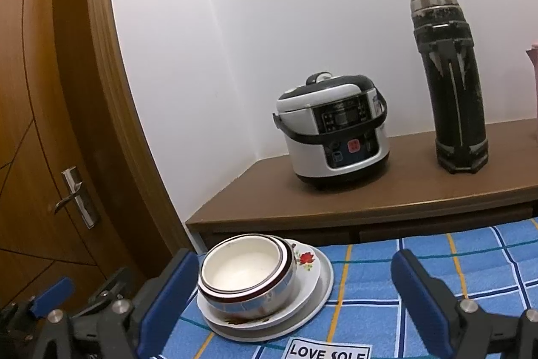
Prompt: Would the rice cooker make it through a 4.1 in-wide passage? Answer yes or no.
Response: no

